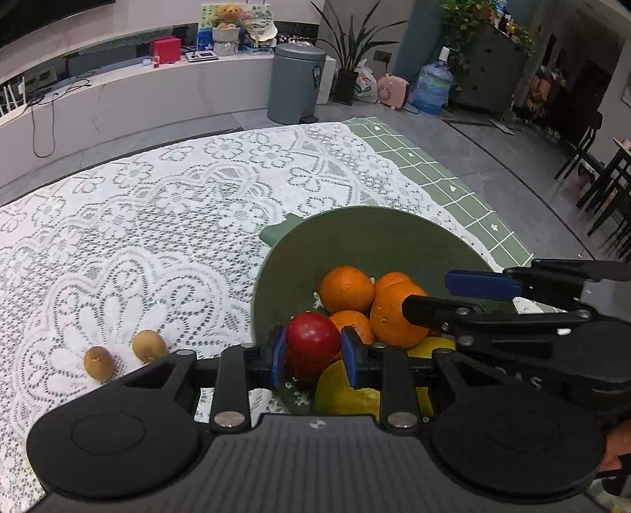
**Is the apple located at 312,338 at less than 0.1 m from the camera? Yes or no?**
no

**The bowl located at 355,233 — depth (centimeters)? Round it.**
24 cm

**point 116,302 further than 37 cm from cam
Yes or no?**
no

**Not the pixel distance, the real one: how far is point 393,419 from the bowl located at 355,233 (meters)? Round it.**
0.19 m

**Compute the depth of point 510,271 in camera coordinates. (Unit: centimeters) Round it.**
16 cm

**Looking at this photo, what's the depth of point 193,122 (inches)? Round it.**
49 in

